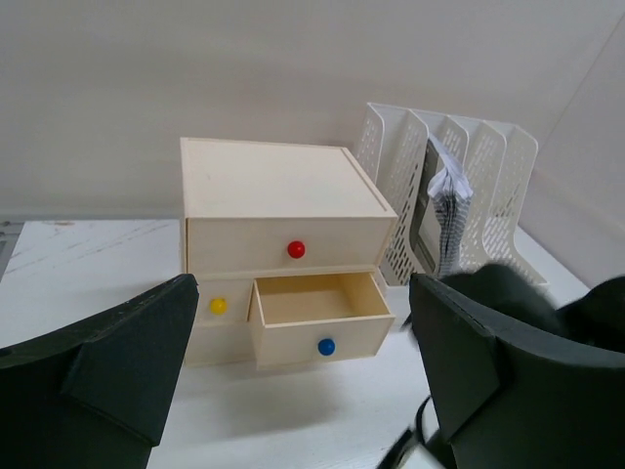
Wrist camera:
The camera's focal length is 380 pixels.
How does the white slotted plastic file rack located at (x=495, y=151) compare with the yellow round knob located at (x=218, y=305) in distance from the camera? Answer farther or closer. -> farther
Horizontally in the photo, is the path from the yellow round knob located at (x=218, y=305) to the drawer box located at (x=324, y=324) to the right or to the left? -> right
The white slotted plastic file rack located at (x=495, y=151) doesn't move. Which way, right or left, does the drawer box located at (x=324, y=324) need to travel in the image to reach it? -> right
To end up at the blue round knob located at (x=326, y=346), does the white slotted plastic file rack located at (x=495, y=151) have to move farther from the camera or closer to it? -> closer
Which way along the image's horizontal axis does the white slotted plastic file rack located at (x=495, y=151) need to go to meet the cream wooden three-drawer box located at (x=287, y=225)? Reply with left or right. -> left
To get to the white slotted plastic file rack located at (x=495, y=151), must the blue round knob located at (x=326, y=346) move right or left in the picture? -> right
